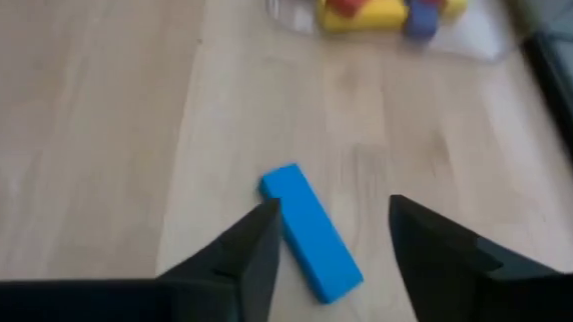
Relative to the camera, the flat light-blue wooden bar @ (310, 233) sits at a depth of 17.5 centimetres.
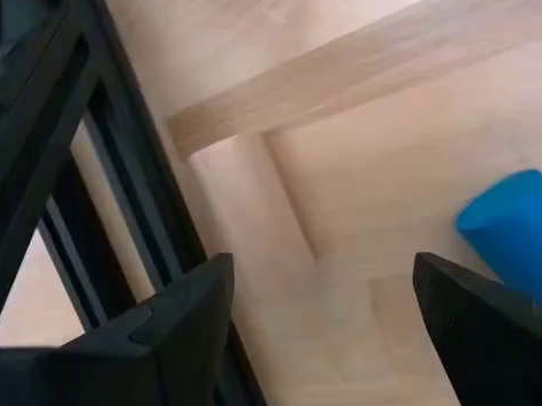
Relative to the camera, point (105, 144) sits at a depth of 17.7 centimetres.
